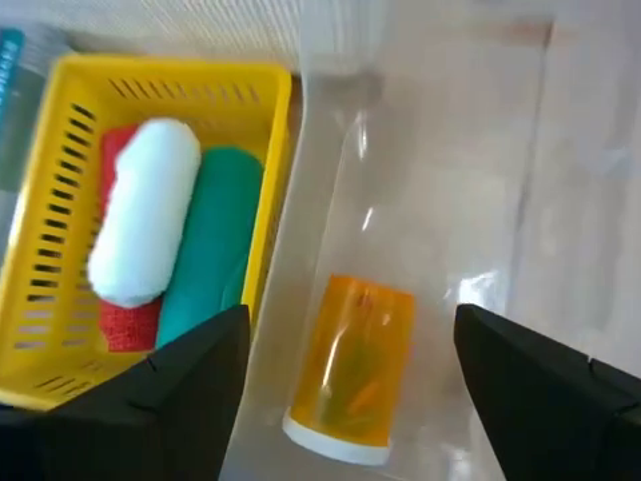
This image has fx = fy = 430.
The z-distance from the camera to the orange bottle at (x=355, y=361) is 0.171m.
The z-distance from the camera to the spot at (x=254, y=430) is 0.209m.
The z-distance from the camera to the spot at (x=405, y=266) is 0.211m.
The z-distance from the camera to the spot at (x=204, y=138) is 0.235m.
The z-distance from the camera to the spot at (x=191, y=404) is 0.069m.
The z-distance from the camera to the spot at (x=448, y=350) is 0.201m.
